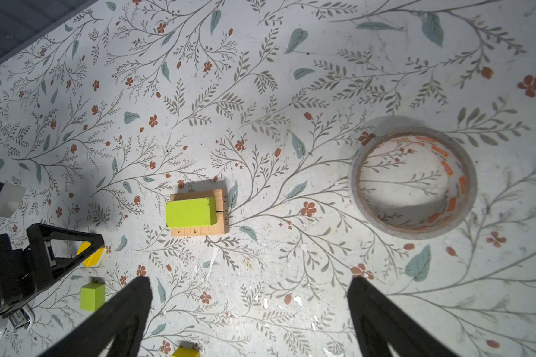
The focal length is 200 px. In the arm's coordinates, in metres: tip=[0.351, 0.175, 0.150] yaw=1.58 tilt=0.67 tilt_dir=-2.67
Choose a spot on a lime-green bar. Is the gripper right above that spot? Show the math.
Lime-green bar: pixel (190, 211)
Spot straight below the gripper: (289, 236)
Gap right in the image ≈ -0.108 m
Gap up in the image ≈ 0.025 m
Image right, in the arm's axes = (cos(yaw), sin(yaw)) = (cos(1.58), sin(1.58)) = (-0.009, 1.000)
Image up, in the arm's axes = (-sin(yaw), cos(yaw)) = (-1.000, -0.009)
Move = gap right · image right + gap up · image up = -0.108 · (-0.009, 1.000) + 0.025 · (-1.000, -0.009) = (-0.024, -0.108) m
Goal = tip + move = (0.351, 0.175) + (-0.024, -0.108) = (0.327, 0.067) m
Length of the move = √((-0.024)² + (-0.108)²) = 0.111 m
Lined up (within 0.02 m)? 0.111 ≥ 0.02, so no
